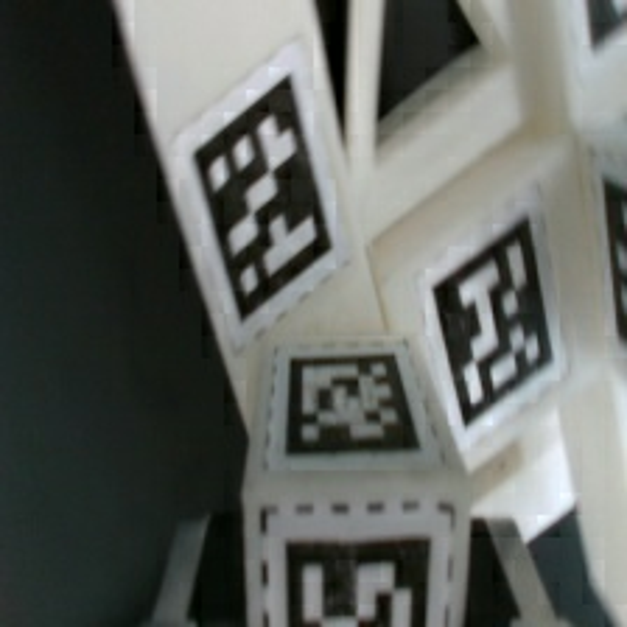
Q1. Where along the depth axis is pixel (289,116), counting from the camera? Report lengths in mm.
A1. Somewhere near 83 millimetres.

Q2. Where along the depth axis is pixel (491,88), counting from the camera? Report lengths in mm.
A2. Somewhere near 92 millimetres.

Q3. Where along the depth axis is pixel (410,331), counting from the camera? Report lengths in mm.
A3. Somewhere near 92 millimetres.

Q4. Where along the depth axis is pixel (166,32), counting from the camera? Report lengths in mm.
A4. Somewhere near 80 millimetres.

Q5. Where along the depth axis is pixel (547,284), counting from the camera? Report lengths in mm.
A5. Somewhere near 92 millimetres.

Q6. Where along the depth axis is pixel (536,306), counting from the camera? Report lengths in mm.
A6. Somewhere near 92 millimetres.

